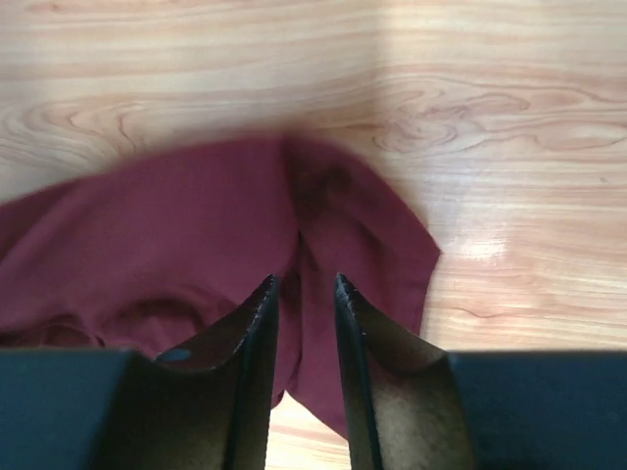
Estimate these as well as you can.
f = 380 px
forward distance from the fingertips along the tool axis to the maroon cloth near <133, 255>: 8.0 centimetres
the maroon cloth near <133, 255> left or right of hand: left
